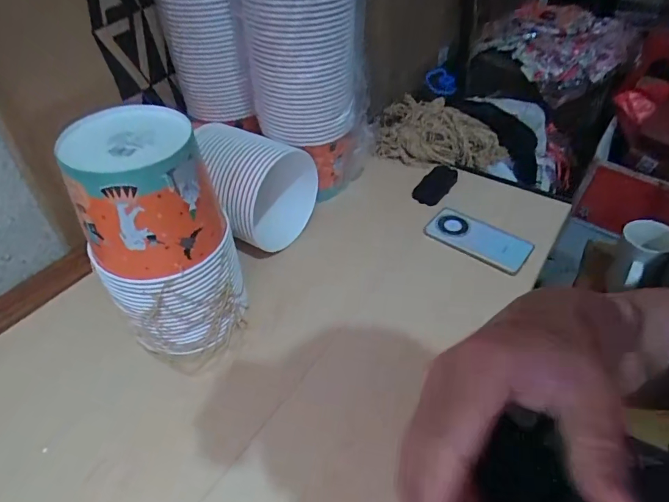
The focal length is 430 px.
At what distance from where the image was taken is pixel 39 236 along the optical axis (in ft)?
2.26

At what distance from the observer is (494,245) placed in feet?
2.31

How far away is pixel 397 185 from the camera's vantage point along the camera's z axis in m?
0.84

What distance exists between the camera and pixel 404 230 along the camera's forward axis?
32.54 inches

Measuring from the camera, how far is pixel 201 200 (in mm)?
477

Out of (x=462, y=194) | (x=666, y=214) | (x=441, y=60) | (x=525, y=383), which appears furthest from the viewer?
(x=441, y=60)

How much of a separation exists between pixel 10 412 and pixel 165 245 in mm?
288

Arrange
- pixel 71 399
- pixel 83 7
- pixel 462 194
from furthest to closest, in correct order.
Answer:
pixel 462 194 > pixel 83 7 > pixel 71 399

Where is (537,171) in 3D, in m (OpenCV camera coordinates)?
(0.562, -0.221, 1.185)

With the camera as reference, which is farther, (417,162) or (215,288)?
(417,162)

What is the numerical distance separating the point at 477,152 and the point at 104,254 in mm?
761

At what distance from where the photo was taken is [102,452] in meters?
0.49

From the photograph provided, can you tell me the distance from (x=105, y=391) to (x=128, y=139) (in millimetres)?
310

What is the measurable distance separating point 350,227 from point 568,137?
97.2 cm

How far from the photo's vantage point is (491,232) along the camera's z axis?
2.393 feet

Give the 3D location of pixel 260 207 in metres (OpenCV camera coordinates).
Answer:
(-0.109, -0.065, 0.636)

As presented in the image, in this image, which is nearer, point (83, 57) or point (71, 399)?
point (71, 399)

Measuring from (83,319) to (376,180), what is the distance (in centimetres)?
54.4

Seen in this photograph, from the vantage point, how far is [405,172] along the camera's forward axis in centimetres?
86.9

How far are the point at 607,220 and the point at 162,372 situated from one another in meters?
1.35

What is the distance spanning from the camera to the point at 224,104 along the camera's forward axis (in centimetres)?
74.3

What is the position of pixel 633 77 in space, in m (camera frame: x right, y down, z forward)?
(1.249, -0.725, 1.785)

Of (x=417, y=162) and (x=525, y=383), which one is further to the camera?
(x=417, y=162)
